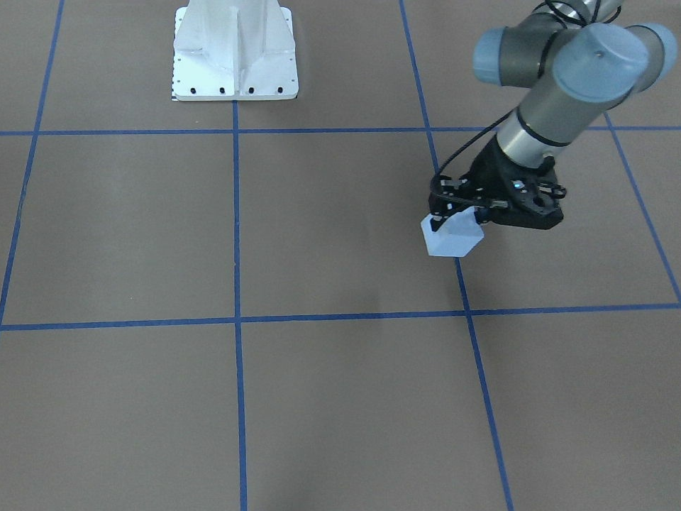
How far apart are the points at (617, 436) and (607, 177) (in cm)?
51.1
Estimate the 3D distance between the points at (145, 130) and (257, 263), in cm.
36.4
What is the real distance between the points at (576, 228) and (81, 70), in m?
1.046
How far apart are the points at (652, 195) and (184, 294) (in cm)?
93.7
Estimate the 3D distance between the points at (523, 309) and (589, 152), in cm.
40.5
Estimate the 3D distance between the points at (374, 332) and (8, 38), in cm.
98.8
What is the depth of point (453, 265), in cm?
89.5
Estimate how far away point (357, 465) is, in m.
0.748
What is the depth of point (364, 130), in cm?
101.1
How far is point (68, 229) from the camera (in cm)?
88.6
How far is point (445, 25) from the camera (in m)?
1.149
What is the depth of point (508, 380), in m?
0.812
